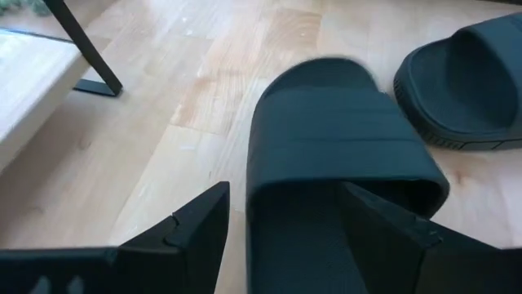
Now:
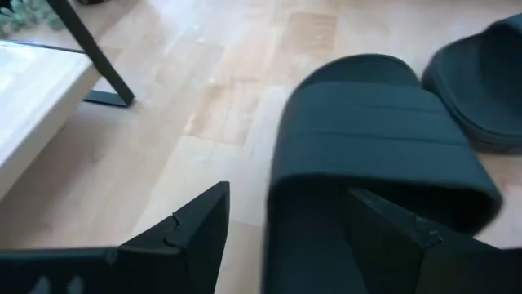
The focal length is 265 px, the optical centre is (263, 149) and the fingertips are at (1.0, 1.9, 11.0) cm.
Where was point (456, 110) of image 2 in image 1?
[422, 110]
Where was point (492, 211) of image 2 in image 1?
[441, 196]
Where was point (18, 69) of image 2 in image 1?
[7, 56]
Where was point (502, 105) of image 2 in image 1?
[462, 106]
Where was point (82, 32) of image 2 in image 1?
[71, 21]
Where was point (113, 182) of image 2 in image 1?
[102, 168]
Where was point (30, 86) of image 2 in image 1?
[20, 75]
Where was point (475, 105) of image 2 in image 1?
[439, 105]
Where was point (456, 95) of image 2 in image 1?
[423, 95]
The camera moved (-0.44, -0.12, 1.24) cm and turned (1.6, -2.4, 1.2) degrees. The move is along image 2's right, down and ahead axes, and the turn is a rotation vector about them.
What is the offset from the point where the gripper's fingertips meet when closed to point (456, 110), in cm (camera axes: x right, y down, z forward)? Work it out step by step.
Match in image 1: (422, 110)
Lens distortion: small
With the camera's turn undone = (422, 110) rotated by (-1.6, 2.4, -1.2) degrees = (436, 113)
Disparity in x = 436 − 456 = -20 px
Pixels from centre = 436 − 263 = 173 px
Depth = (focal length × move right − pixels from centre × move ahead) ÷ disparity = (265 × (-0.44) − 173 × 1.24) ÷ (-20) = (-116.6 − 214.52) ÷ (-20) = -331.12 ÷ (-20) = 16.6 cm
Right of the camera ≈ 12.3 cm
Down from the camera ≈ -2.4 cm
Offset = (right, down, depth) − fingertips = (12.3, -2.4, 16.6) − (1.0, 1.9, 11.0) = (11.3, -4.3, 5.6) cm
Would closing now pinch that exact spot? no
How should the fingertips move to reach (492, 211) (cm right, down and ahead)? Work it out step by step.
Match in image 1: (441, 196)
Lens distortion: small
With the camera's turn undone = (441, 196) rotated by (-1.6, 2.4, -1.2) degrees = (460, 201)
Disparity in x = 460 − 492 = -32 px
Pixels from centre = 460 − 263 = 197 px
Depth = (focal length × move right − pixels from centre × move ahead) ÷ disparity = (265 × (-0.44) − 197 × 1.24) ÷ (-32) = (-116.6 − 244.28) ÷ (-32) = -360.88 ÷ (-32) = 11.3 cm
Right of the camera = (x − centre x) × depth ÷ focal length = (492 − 263) × 11.3 ÷ 265 = 9.8 cm
Down from the camera = (y − centre y) × depth ÷ focal length = (211 − 149) × 11.3 ÷ 265 = 2.6 cm
Offset = (right, down, depth) − fingertips = (9.8, 2.6, 11.3) − (1.0, 1.9, 11.0) = (8.8, 0.7, 0.3) cm
Would closing now pinch that exact spot? no
